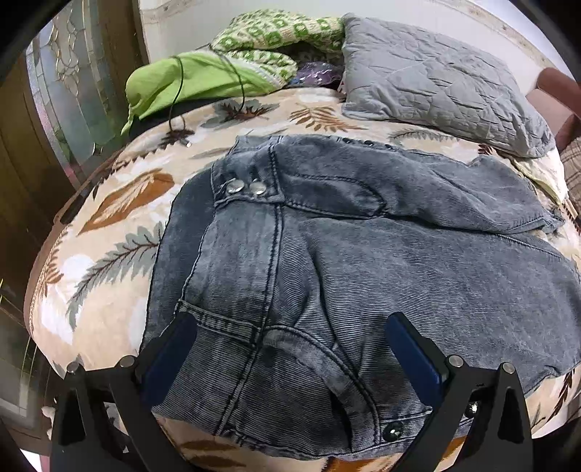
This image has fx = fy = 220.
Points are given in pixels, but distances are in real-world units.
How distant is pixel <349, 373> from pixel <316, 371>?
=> 0.018 meters.
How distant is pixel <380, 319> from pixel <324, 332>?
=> 0.035 meters.
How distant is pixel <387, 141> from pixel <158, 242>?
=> 0.376 meters.
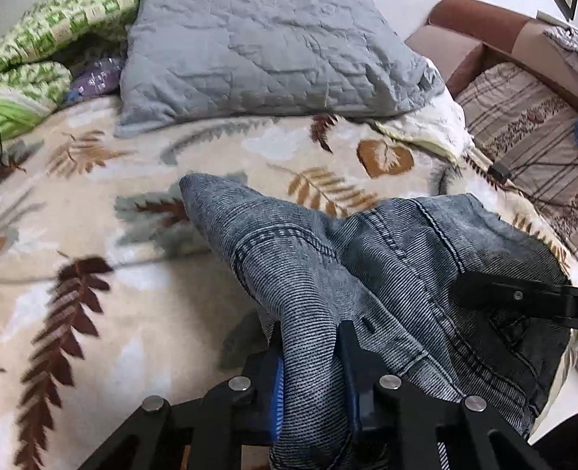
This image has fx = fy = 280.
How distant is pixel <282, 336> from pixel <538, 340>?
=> 0.157 meters.
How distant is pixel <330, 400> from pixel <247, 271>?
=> 0.062 meters.
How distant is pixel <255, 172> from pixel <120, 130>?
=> 0.257 meters.
